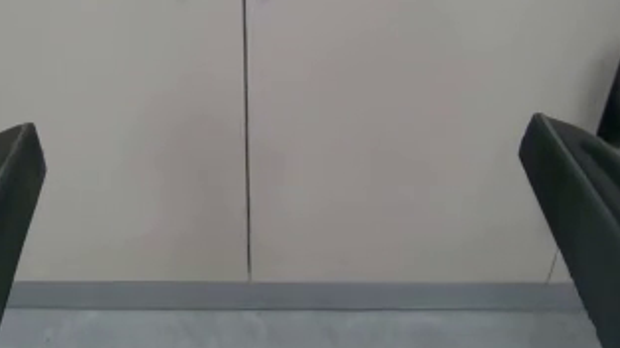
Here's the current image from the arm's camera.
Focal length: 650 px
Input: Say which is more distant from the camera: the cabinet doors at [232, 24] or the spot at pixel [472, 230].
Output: The spot at pixel [472, 230].
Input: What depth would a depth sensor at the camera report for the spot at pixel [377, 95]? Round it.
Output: 76 centimetres.
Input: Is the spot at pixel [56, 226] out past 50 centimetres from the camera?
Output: Yes.
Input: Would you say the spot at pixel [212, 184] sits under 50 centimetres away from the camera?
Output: No.
